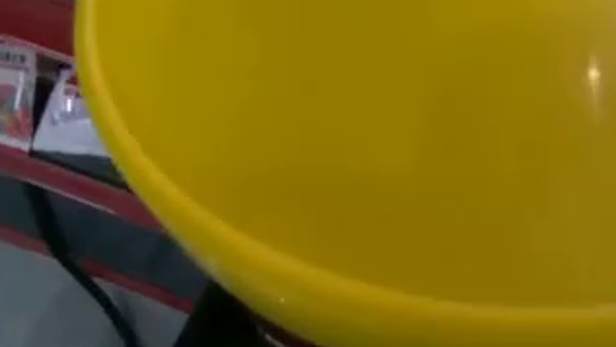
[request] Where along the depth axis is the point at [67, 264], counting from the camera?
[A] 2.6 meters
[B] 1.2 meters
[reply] [B] 1.2 meters
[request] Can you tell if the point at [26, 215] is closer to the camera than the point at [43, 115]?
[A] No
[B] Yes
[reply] [A] No
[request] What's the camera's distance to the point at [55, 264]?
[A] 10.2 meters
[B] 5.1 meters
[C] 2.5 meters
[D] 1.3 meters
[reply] [D] 1.3 meters
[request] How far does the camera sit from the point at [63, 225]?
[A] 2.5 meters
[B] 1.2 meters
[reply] [B] 1.2 meters
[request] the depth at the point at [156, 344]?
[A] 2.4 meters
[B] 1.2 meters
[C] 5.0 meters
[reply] [B] 1.2 meters
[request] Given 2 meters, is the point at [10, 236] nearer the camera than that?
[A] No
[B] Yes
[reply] [B] Yes
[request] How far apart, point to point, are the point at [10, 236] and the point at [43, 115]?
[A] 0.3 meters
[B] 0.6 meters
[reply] [B] 0.6 meters
